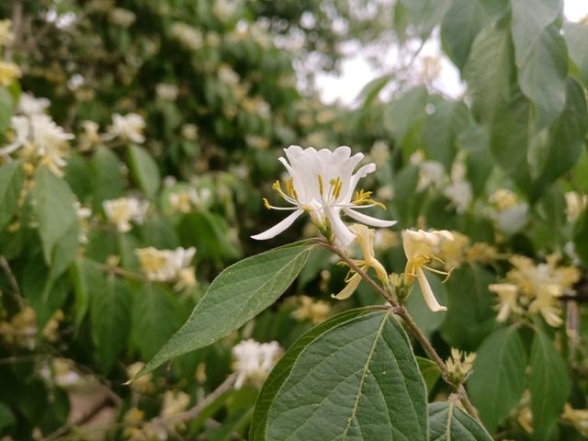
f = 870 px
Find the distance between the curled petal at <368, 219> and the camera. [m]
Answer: About 0.222 m.
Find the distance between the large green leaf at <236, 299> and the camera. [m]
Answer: About 0.198 m.
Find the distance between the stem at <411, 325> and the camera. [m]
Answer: About 0.204 m.
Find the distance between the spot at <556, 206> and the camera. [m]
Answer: About 0.352 m.
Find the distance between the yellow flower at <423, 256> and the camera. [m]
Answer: About 0.210 m.
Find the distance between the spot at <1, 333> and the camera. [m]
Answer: About 0.483 m.
